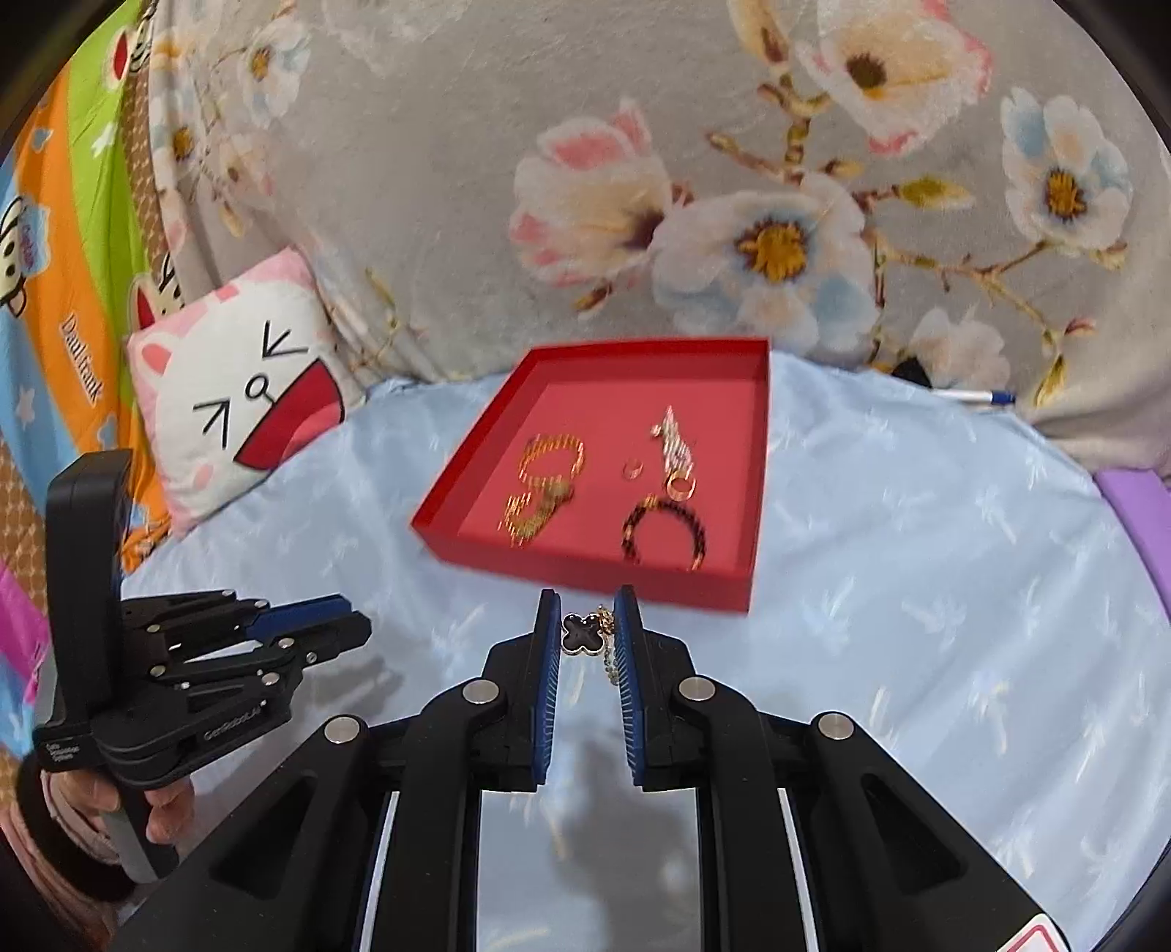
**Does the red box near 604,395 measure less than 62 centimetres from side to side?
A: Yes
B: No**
A

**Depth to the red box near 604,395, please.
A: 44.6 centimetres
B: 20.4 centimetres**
A

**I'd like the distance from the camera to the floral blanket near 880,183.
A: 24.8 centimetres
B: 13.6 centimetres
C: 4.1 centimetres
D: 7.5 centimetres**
A

